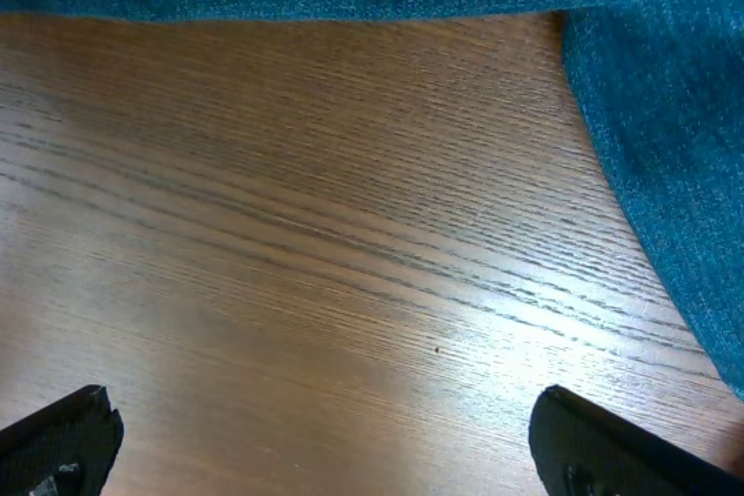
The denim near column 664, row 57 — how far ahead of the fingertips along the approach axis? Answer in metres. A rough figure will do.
0.07 metres more.

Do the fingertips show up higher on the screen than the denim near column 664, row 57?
No.

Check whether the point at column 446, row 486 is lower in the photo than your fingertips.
Yes.

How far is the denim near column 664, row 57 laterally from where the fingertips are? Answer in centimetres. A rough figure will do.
Just about 10 centimetres right.

